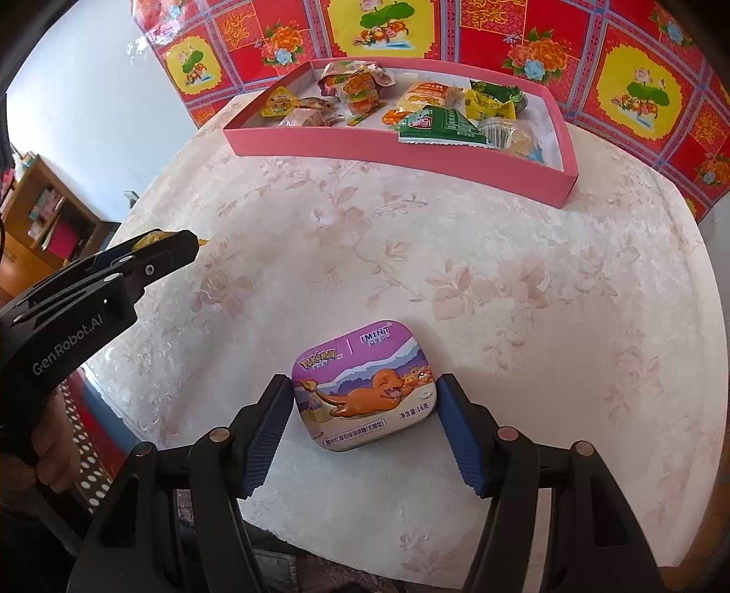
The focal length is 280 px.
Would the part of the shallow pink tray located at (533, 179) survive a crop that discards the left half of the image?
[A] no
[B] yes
B
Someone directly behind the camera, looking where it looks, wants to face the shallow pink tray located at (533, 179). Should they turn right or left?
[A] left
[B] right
B
